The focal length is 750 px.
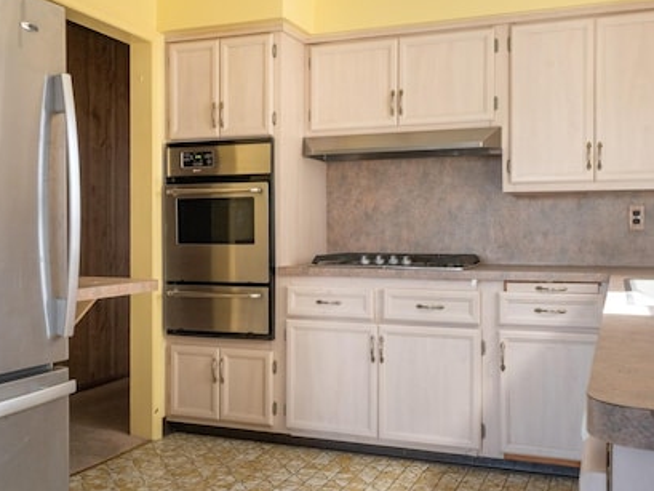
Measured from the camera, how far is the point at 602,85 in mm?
3550

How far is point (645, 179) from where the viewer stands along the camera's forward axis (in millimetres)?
3498

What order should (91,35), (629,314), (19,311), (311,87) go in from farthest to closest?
(91,35), (311,87), (19,311), (629,314)

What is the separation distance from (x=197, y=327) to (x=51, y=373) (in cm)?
191

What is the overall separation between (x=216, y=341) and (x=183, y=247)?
53 centimetres

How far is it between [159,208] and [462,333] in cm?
170

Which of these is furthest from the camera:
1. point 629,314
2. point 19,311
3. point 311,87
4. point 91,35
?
point 91,35

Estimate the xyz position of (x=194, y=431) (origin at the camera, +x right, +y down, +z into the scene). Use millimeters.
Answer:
(-716, 1000, 4011)

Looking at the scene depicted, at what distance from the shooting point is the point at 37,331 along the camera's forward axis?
1.95 meters

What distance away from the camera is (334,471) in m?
3.40

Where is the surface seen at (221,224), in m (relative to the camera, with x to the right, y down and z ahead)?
(-0.55, -0.11, 3.89)

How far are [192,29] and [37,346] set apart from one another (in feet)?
7.95

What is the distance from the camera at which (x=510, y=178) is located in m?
3.67

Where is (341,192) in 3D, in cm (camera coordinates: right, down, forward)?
(8, -30, 434)

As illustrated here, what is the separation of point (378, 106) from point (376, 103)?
0.02 meters

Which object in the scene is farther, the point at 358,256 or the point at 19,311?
the point at 358,256

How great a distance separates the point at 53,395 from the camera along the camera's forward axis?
79.0 inches

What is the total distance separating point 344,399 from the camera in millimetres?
3677

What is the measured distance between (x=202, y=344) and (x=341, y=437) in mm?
875

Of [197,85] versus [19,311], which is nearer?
[19,311]

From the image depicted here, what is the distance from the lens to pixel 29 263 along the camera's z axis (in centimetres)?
191

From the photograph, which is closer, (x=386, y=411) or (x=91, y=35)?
(x=386, y=411)

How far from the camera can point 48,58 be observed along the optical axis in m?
1.99
